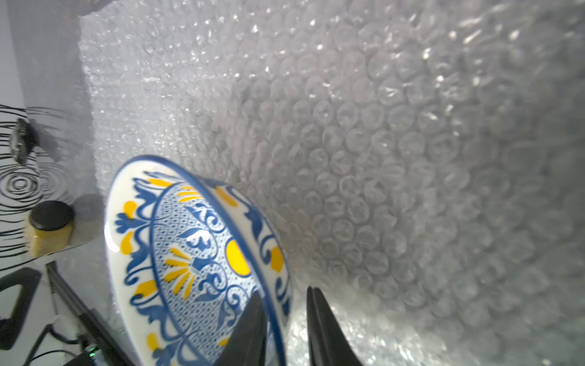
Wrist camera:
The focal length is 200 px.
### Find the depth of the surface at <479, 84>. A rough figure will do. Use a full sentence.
The distance between the camera and the surface at <479, 84> comes out to 7 centimeters.

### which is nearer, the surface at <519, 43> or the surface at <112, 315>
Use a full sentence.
In this photo, of the surface at <519, 43> and the surface at <112, 315>, the one closer to the camera is the surface at <519, 43>.

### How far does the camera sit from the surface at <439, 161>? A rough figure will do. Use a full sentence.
Looking through the camera, the surface at <439, 161> is about 8 centimeters away.

